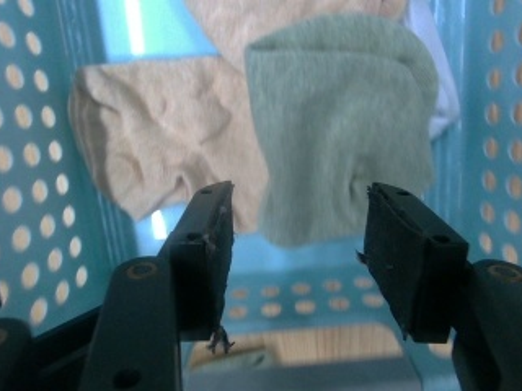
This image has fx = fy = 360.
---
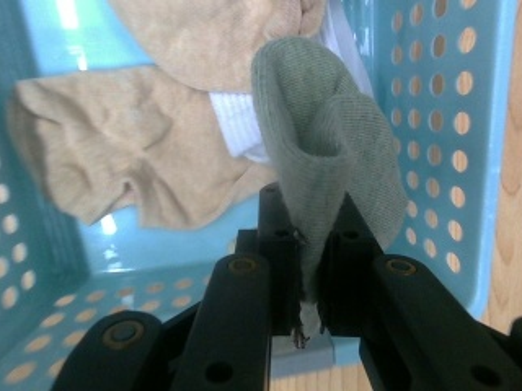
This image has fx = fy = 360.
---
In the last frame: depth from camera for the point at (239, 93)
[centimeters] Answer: Close to 17.0 centimetres.
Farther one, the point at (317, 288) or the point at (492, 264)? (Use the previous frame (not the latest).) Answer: I'd go with the point at (317, 288).
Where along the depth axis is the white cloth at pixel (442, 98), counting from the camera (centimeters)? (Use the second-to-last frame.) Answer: Roughly 16.4 centimetres.
